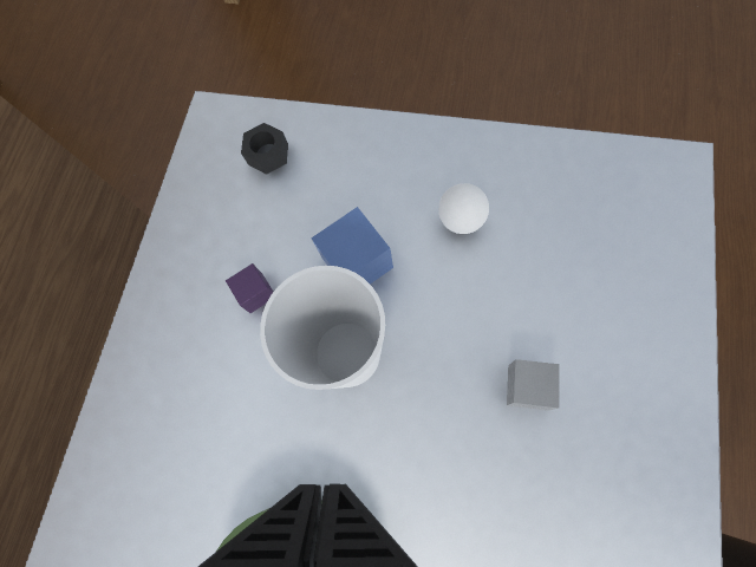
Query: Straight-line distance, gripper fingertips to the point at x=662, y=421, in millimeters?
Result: 326 millimeters.
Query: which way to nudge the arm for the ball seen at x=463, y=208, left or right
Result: Right.
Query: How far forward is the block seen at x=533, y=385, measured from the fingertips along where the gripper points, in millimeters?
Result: 200 millimeters.
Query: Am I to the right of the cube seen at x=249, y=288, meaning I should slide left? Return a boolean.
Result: True
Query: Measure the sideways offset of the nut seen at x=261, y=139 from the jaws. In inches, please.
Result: 3.4 inches left.
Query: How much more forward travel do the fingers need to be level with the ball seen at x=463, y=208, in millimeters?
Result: 263 millimeters.
